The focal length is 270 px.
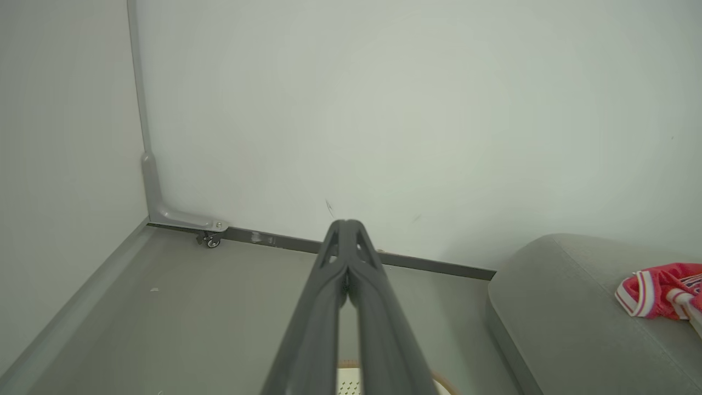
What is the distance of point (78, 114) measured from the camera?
0.44 metres

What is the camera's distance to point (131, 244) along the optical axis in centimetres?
66.5

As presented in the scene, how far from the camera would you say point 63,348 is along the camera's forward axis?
1.547ft

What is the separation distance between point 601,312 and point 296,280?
2.221 feet

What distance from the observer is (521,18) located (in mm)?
543

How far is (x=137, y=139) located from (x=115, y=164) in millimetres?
93

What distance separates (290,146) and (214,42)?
272 millimetres

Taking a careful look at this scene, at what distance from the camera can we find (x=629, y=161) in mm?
719

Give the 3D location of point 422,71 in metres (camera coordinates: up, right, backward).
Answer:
(0.318, 0.158, -0.600)

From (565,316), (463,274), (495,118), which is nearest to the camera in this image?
(565,316)

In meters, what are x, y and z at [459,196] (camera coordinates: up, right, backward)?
(0.044, 0.313, -0.783)

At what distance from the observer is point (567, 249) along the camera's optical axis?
0.57 metres

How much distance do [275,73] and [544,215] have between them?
86.7cm

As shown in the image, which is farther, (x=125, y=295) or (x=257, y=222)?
(x=257, y=222)

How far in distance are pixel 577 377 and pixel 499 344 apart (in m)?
0.24

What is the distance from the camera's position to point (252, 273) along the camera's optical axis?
0.74 m

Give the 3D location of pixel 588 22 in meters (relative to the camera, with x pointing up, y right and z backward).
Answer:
(0.413, 0.512, -0.543)

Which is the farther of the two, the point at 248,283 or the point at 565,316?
the point at 248,283

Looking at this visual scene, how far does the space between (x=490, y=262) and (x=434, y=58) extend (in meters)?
0.69

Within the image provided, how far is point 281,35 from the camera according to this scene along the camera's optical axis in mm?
556

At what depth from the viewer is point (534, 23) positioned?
0.55 meters

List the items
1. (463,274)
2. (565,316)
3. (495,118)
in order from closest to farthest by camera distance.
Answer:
1. (565,316)
2. (495,118)
3. (463,274)

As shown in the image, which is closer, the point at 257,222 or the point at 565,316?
the point at 565,316
